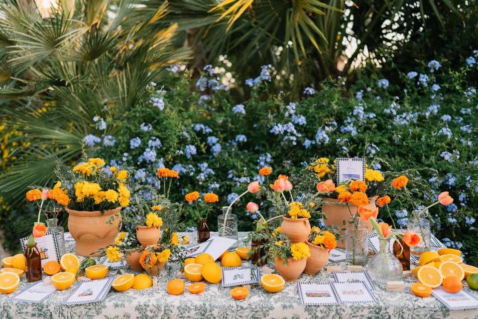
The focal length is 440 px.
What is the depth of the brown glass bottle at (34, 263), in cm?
159.1
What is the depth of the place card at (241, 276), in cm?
156.8
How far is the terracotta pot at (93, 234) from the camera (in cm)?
181.0
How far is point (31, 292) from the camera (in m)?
1.507
